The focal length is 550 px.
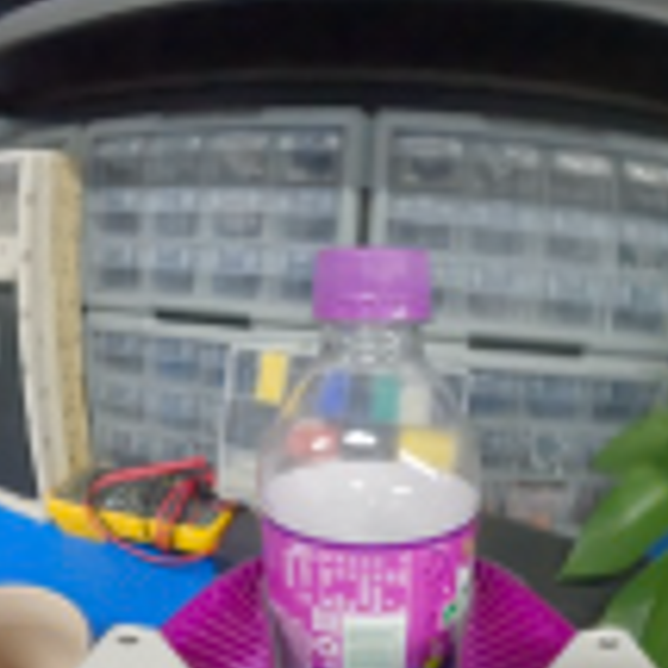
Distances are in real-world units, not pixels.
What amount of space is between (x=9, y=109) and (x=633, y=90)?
0.803 meters

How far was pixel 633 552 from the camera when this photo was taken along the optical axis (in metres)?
0.272

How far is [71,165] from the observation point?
454 mm

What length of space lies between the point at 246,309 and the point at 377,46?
25.8 cm

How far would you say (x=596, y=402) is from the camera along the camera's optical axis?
0.430 metres

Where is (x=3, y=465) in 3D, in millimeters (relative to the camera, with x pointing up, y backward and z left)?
(-132, -469, 338)

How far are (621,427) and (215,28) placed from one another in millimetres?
478

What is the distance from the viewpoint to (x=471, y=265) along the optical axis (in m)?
0.429

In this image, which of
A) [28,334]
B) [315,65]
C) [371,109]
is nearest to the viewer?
[28,334]

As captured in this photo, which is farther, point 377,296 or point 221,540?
point 221,540

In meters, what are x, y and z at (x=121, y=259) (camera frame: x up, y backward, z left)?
(0.071, -0.488, 0.202)

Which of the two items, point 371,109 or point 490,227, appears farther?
point 371,109

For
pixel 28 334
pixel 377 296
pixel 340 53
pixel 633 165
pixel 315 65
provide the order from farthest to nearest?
pixel 315 65
pixel 340 53
pixel 28 334
pixel 633 165
pixel 377 296

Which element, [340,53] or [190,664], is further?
[340,53]

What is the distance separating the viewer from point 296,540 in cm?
11.0

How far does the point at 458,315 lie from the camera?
0.440m

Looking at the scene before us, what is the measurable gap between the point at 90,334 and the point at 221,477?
0.678 ft

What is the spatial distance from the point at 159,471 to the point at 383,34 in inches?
16.75

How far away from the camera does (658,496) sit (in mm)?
278

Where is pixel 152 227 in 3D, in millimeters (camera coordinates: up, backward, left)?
(97, -475, 166)

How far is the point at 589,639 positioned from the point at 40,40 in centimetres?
49.2

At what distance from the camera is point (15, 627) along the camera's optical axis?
24.5 cm

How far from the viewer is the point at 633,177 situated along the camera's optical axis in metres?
0.386
